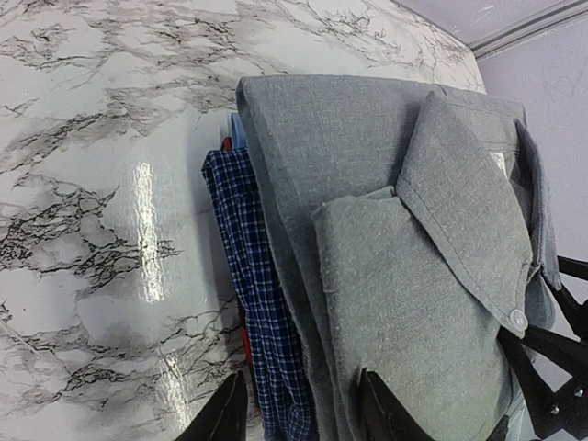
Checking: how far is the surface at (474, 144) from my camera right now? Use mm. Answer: 136 mm, roughly.
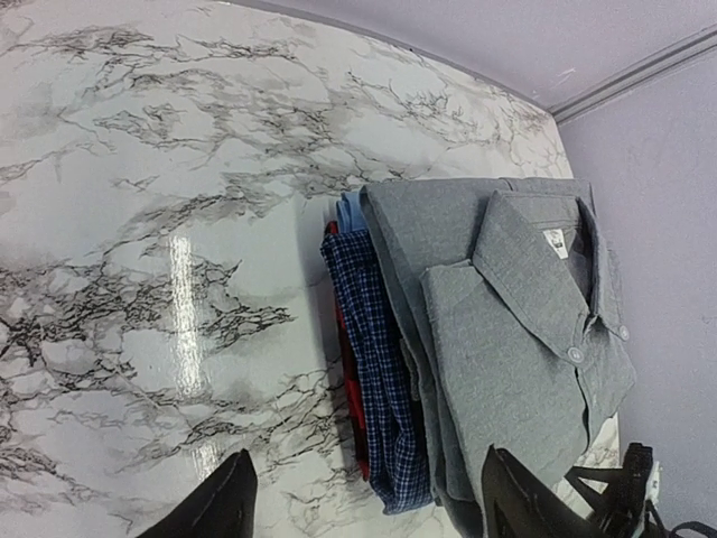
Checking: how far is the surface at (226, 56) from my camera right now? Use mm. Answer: 291 mm, roughly.
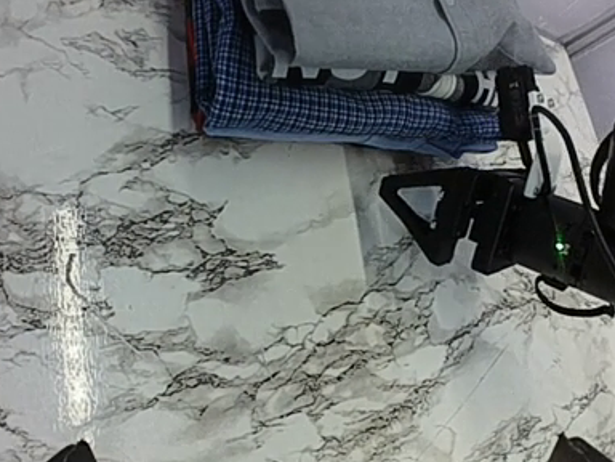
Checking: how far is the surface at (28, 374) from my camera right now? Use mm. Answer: 269 mm, roughly.
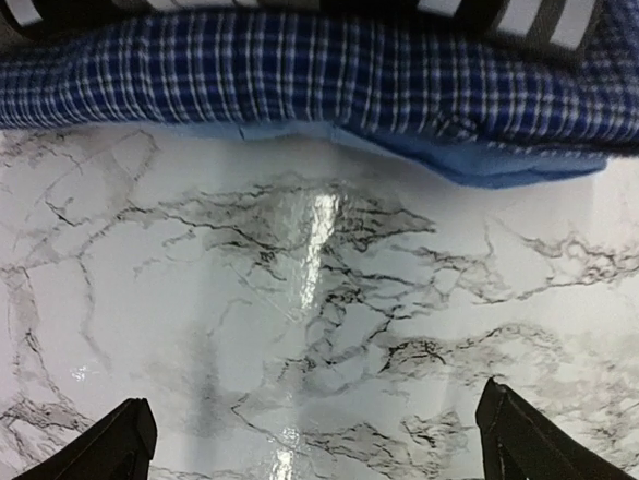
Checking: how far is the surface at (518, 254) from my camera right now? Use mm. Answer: 143 mm, roughly.
